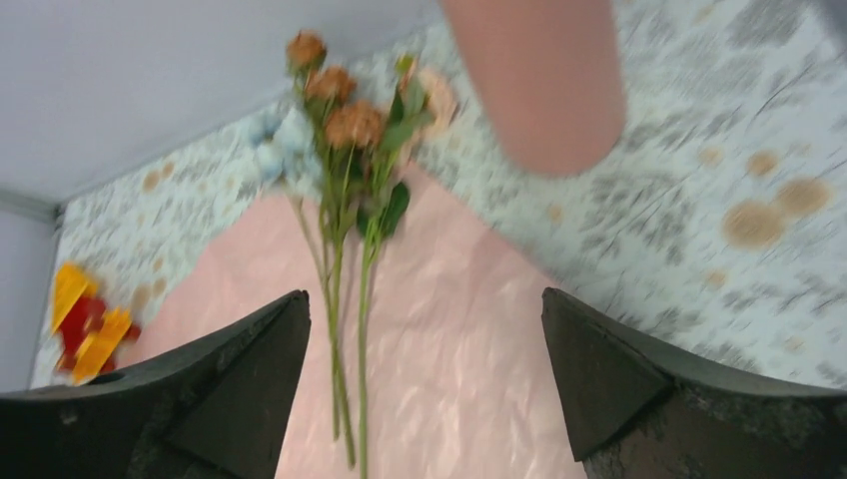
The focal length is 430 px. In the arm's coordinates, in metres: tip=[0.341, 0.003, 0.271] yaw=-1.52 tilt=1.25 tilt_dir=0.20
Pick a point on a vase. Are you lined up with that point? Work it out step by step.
Vase: at (536, 44)
Going straight down, the gripper lands at: (553, 356)
Gap right in the image ≈ 0.037 m, ignoring height (the point only appears left of the landing spot because of the viewpoint)
Gap up in the image ≈ 0.171 m
Image right, in the arm's axes = (cos(yaw), sin(yaw)) = (cos(-1.52), sin(-1.52)) = (0.051, -0.999)
Image up, in the arm's axes = (-sin(yaw), cos(yaw)) = (0.999, 0.051)
Move = gap right · image right + gap up · image up = 0.037 · (0.051, -0.999) + 0.171 · (0.999, 0.051) = (0.173, -0.028) m
New position = tip + move = (0.341, 0.003) + (0.173, -0.028) = (0.514, -0.025) m
Distance to move = √(0.173² + (-0.028)²) = 0.175 m
Lined up (within 0.02 m)? 0.175 ≥ 0.02, so no
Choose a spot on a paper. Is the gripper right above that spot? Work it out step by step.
Paper: at (465, 423)
Going straight down, the gripper lands at: (553, 356)
Gap right in the image ≈ -0.081 m
Gap up in the image ≈ -0.055 m
Image right, in the arm's axes = (cos(yaw), sin(yaw)) = (cos(-1.52), sin(-1.52)) = (0.051, -0.999)
Image up, in the arm's axes = (-sin(yaw), cos(yaw)) = (0.999, 0.051)
Move = gap right · image right + gap up · image up = -0.081 · (0.051, -0.999) + (-0.055) · (0.999, 0.051) = (-0.059, 0.078) m
New position = tip + move = (0.341, 0.003) + (-0.059, 0.078) = (0.282, 0.081) m
Distance to move = √((-0.059)² + 0.078²) = 0.098 m
Lined up (within 0.02 m)? 0.098 ≥ 0.02, so no
